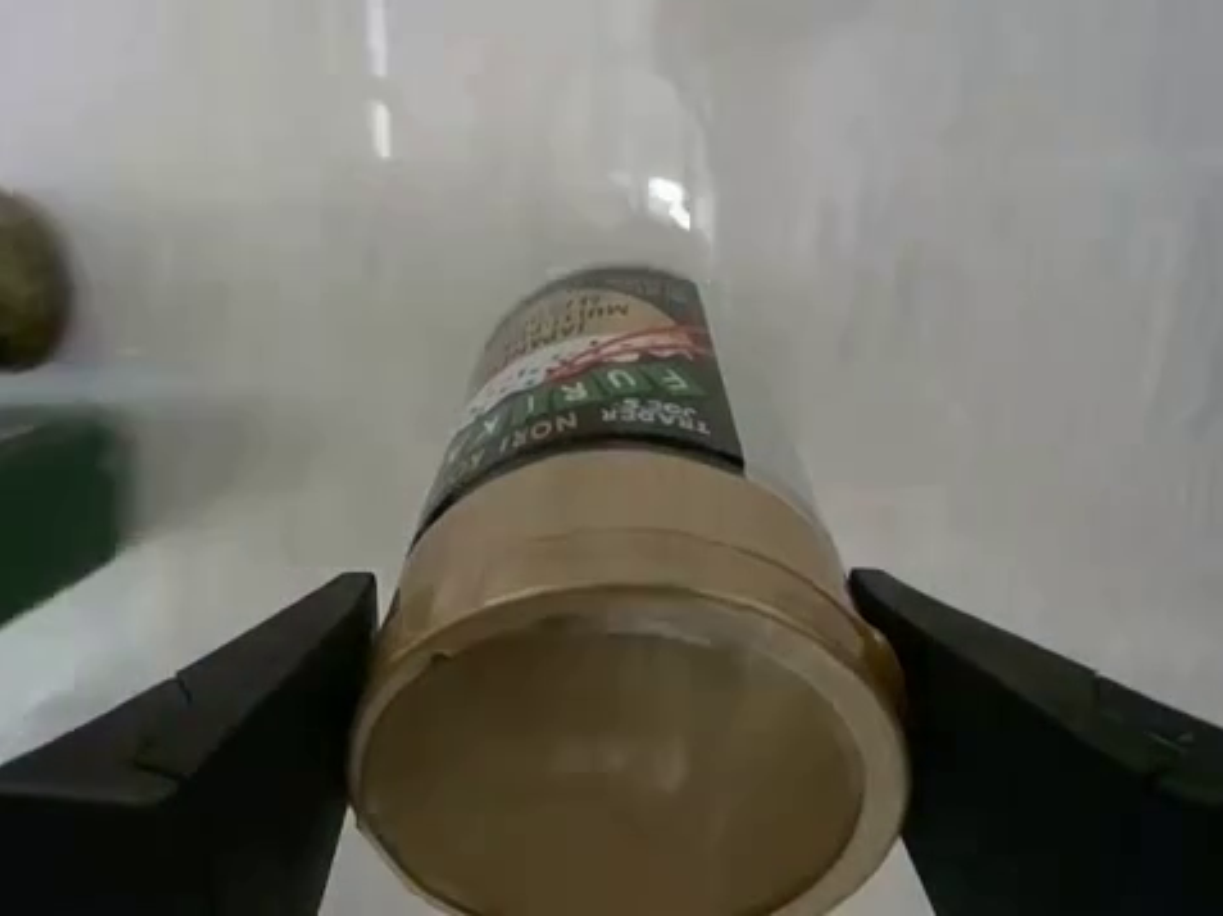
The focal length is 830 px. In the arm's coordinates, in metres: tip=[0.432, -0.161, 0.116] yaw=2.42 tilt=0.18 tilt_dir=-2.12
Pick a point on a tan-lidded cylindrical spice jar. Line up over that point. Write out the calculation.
Tan-lidded cylindrical spice jar: pixel (608, 665)
Where the gripper would land: (609, 608)
Error right in the image ≈ -0.003 m
Error up in the image ≈ 0.004 m
Image right, in the arm's axes = (cos(yaw), sin(yaw)) = (cos(2.42), sin(2.42)) = (-0.751, 0.661)
Image up, in the arm's axes = (-sin(yaw), cos(yaw)) = (-0.661, -0.751)
Move = error right · image right + error up · image up = -0.003 · (-0.751, 0.661) + 0.004 · (-0.661, -0.751) = (0.000, -0.005) m
Target = tip + move = (0.432, -0.161) + (0.000, -0.005) = (0.432, -0.166) m
Length of the move = √(0.000² + (-0.005)²) = 0.005 m
Lined up already (within 0.02 m)? 0.005 < 0.02, so yes
